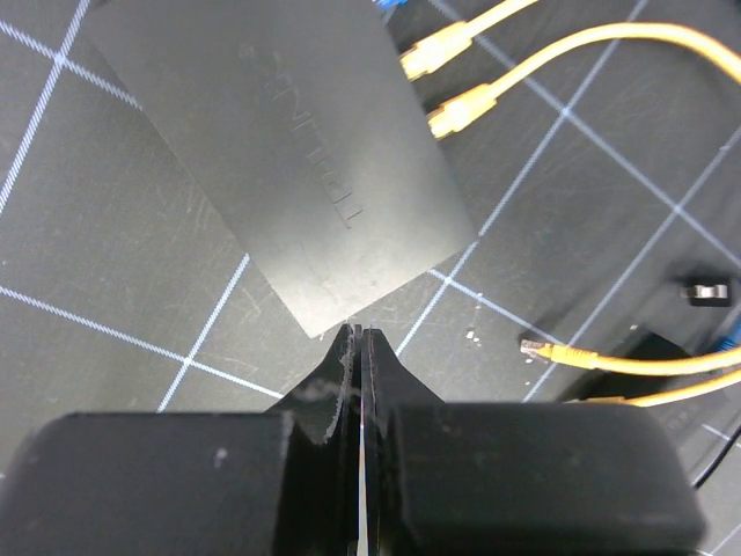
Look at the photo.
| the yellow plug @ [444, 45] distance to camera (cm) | 19.7 |
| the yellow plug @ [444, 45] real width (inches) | 0.5 |
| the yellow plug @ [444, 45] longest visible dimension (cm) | 3.4 |
